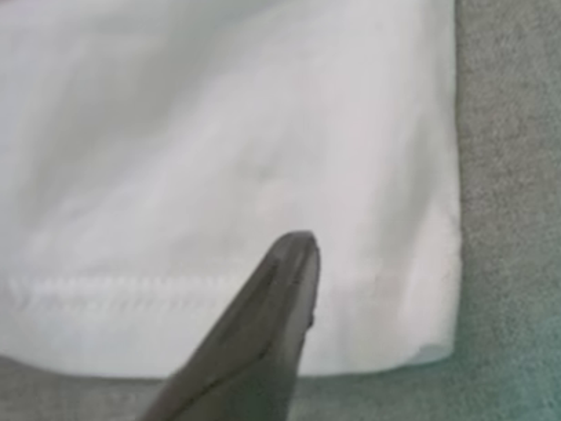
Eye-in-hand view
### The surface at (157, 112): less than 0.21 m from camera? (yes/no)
yes

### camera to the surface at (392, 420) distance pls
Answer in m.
Its depth is about 0.110 m.

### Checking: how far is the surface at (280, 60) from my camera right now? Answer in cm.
Depth: 13.6 cm.

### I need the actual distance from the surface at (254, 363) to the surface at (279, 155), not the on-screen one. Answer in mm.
Estimated: 52 mm.

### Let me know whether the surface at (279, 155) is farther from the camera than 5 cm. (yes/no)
yes

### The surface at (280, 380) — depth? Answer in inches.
Close to 3.5 in.

